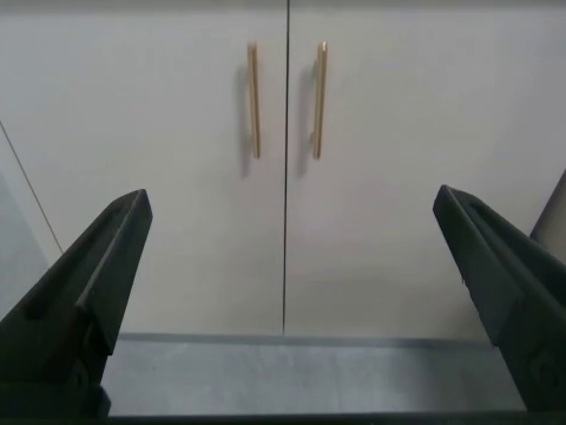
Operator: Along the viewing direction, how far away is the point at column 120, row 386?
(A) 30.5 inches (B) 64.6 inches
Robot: A
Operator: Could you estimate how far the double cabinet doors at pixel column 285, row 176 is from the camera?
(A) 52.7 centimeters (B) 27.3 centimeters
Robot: A
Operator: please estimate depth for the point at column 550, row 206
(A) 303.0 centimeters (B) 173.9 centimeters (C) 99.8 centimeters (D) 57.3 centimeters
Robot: D
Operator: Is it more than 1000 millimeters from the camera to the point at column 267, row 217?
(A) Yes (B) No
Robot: B
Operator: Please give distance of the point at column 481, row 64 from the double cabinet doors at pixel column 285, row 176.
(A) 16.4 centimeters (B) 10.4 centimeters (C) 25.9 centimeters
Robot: C
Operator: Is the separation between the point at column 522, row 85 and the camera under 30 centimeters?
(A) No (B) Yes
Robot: A
